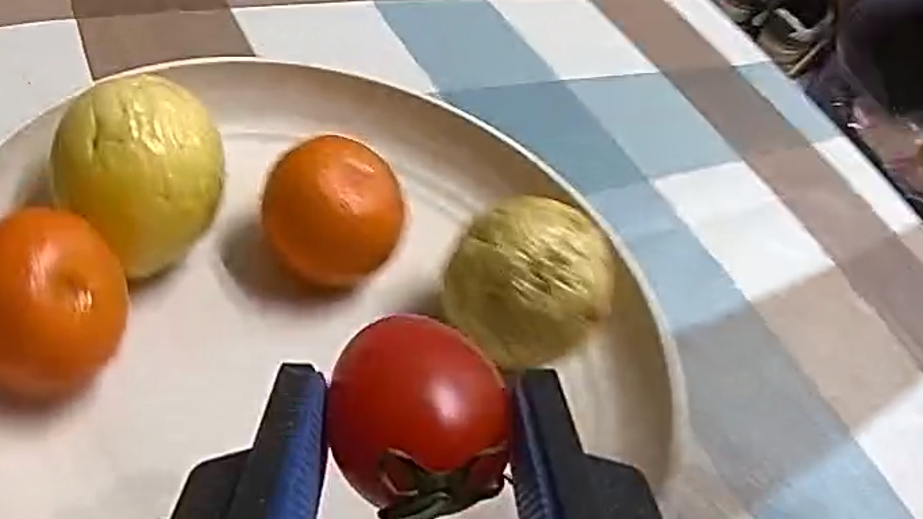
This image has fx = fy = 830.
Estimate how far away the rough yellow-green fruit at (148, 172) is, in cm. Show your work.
True size ~ 5.7 cm
Endpoints: (77, 98), (205, 231)
Apparent size = sqrt((205 - 77)**2 + (231 - 98)**2) = 185 px
Depth = focal length * true size / apparent size = 830 * 5.7 / 185 = 25.6 cm
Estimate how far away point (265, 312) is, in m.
0.270
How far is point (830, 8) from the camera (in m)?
1.737
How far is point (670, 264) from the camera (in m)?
0.356
